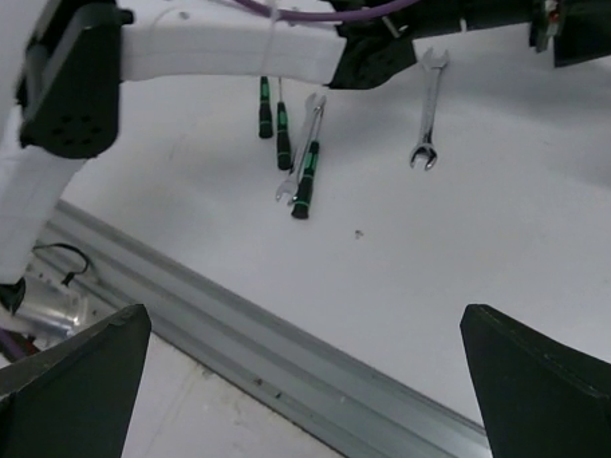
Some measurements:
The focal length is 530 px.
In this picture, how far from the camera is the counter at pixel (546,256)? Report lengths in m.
Approx. 0.470 m
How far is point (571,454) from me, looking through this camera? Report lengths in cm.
Approx. 8.8 cm
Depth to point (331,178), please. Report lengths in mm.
Approx. 592 mm
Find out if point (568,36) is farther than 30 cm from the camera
Yep
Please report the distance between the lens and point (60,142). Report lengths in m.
Approx. 0.401 m
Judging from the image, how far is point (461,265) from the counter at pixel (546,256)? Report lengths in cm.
Approx. 7.4 cm
